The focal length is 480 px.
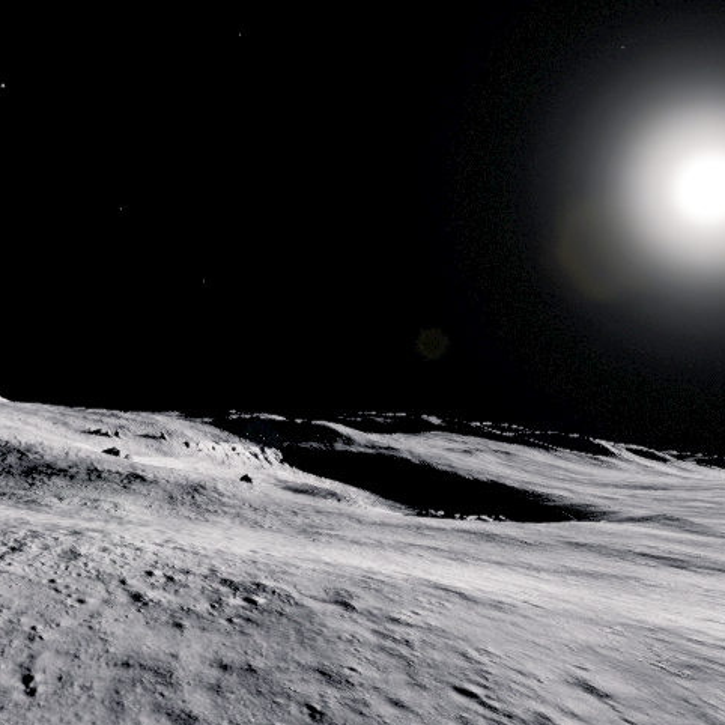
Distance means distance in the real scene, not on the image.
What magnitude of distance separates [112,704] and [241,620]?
5110 mm

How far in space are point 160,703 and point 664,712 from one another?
38.6 ft

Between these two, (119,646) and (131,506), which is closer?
(119,646)

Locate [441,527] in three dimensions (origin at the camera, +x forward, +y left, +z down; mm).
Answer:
(56073, -9339, 20066)

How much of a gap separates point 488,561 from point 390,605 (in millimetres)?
23083

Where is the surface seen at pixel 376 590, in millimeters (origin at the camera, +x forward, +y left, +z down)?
(19458, -588, 9642)

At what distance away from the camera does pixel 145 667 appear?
1075 centimetres

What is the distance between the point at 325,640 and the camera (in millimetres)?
13356

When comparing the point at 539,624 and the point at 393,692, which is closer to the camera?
the point at 393,692

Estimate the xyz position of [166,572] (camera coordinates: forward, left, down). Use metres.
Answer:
(18.02, 7.56, 8.25)

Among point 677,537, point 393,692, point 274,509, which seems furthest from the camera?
point 677,537

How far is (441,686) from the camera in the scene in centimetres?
1141

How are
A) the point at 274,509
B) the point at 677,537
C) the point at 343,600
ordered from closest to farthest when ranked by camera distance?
1. the point at 343,600
2. the point at 274,509
3. the point at 677,537

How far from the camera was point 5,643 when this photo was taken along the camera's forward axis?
11.1 metres

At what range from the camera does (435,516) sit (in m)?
72.8

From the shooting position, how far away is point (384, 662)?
1235 cm

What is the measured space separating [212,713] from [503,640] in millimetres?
9663

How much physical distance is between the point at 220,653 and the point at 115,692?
2701 millimetres

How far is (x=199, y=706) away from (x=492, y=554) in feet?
122

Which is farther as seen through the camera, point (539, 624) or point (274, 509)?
point (274, 509)

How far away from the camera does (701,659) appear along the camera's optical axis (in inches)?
607

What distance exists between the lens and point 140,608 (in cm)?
1405

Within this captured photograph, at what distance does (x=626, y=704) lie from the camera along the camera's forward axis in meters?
11.5
